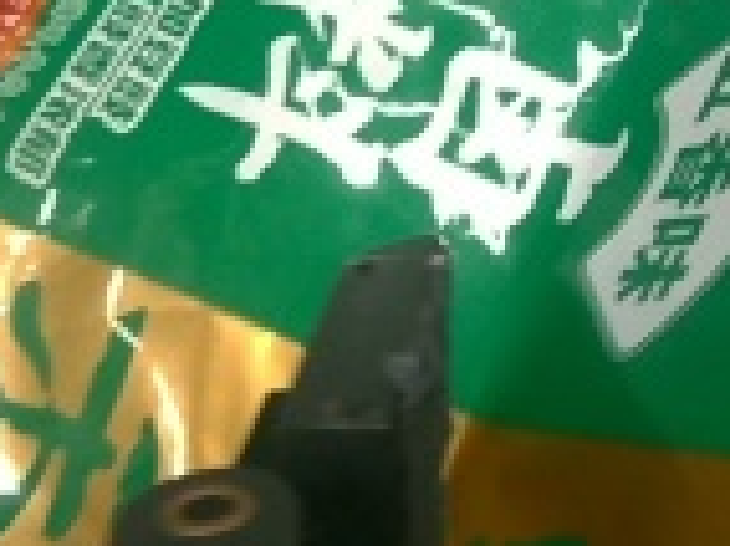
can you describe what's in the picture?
a blurry close-up of a black gripper part in front of glossy green and gold packaging with big white characters and a pale label on the right.

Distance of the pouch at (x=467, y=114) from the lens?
The pouch at (x=467, y=114) sits about 12.9 centimetres away.

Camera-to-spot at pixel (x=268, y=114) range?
Maybe 13.5 centimetres.

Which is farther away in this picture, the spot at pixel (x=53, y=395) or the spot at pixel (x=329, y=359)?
It would be the spot at pixel (x=53, y=395).

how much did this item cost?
can't tell from the photo

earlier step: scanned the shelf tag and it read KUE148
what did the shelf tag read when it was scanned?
it read KUE148

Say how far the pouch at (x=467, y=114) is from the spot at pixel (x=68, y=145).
Estimated: 5.0 centimetres.

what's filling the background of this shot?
shiny printed packaging with asian characters on it fills pretty much the whole view.

